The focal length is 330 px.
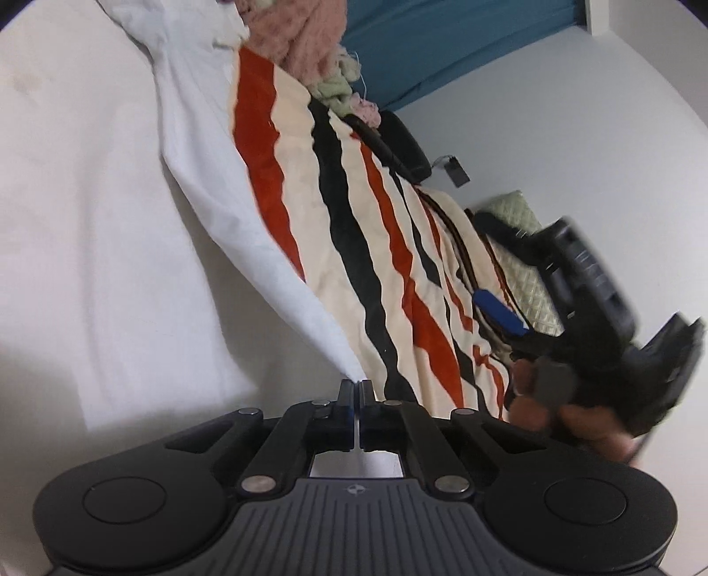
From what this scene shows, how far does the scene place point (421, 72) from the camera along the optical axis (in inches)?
66.36

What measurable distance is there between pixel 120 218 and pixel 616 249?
1813 mm

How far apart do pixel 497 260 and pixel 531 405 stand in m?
1.37

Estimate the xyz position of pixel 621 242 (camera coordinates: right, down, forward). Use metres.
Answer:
(1.312, -0.343, 1.236)

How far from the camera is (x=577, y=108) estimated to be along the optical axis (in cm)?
134.6

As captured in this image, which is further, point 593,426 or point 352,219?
point 352,219

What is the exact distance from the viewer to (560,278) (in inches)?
7.10

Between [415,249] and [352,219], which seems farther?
[415,249]

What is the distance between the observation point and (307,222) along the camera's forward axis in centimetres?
40.0

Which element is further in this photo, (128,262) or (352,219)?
(352,219)

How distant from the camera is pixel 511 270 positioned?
1.40 meters

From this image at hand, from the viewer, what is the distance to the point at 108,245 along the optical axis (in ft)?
0.43

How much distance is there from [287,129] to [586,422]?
52.2cm

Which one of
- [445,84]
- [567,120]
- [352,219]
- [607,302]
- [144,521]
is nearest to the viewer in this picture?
[144,521]

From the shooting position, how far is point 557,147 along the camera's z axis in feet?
4.66

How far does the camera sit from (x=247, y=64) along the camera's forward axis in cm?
39.7

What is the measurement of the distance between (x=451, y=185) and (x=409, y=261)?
124.9 centimetres

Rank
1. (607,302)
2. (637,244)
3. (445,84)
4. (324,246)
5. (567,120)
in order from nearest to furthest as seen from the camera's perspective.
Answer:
(607,302) < (324,246) < (637,244) < (567,120) < (445,84)

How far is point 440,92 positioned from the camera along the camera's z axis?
1803mm

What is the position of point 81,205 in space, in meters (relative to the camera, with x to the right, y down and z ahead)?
(-0.146, -0.056, 0.123)

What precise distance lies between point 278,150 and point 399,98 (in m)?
1.94

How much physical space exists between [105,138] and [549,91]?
2231 mm

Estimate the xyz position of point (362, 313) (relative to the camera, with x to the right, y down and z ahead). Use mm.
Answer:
(7, 2, 423)
